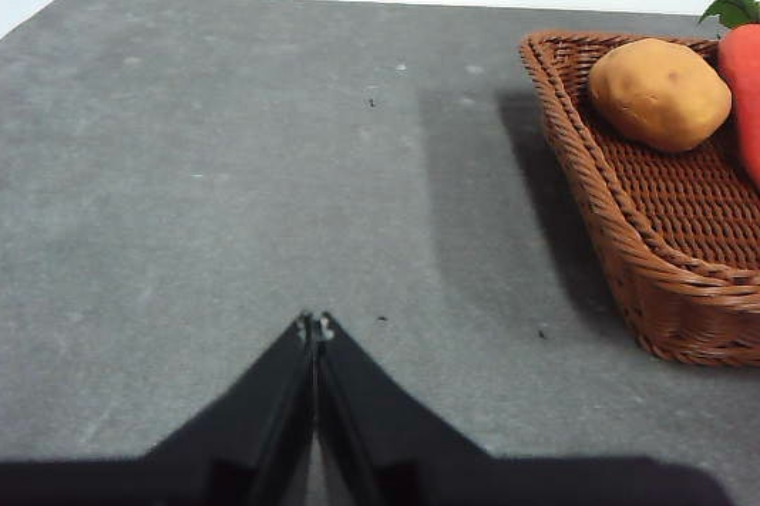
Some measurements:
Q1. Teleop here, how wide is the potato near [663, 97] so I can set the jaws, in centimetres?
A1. 8.0 cm

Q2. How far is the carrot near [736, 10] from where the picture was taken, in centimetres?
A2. 45.5 cm

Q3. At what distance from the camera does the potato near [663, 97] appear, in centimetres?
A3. 39.2 cm

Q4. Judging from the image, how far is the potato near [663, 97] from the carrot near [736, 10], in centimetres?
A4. 12.8 cm

